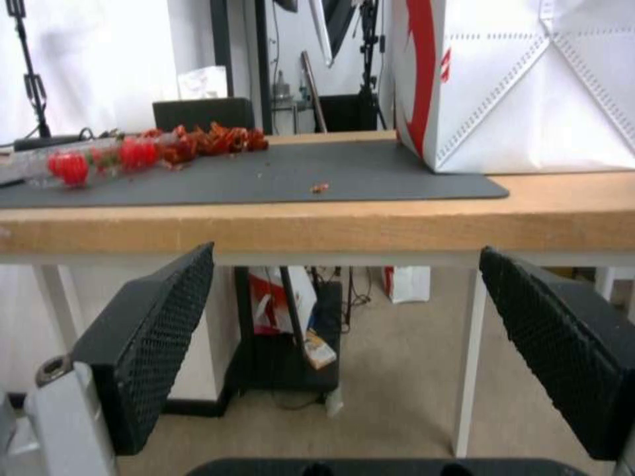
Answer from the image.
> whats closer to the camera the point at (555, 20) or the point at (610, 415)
The point at (610, 415).
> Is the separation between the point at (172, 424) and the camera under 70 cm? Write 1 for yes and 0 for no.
0
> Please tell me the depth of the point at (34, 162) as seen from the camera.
About 36.2 cm.
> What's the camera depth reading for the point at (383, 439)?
About 106.0 cm.
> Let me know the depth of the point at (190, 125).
About 81.9 cm.
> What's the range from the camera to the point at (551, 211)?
About 22.1 cm.
